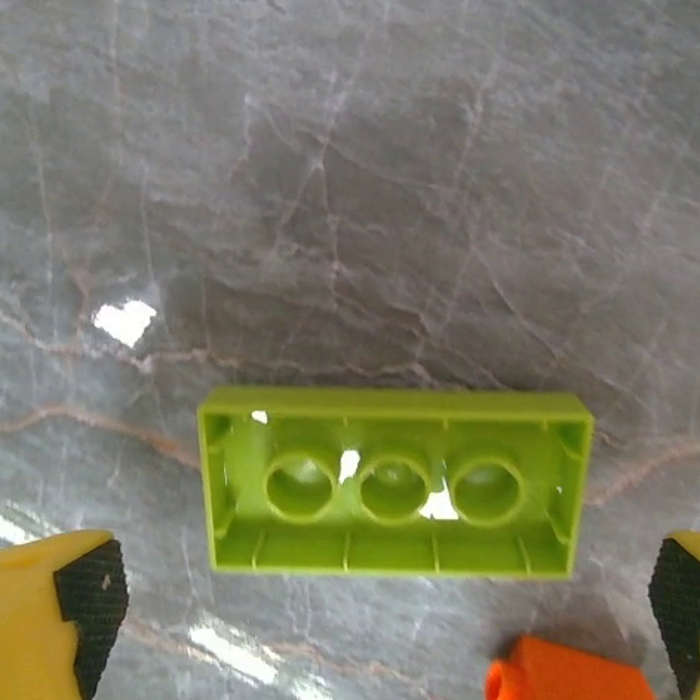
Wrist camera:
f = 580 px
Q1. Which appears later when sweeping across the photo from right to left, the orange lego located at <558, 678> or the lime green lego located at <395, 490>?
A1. the lime green lego

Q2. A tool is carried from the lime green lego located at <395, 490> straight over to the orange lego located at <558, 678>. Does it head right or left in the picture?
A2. right

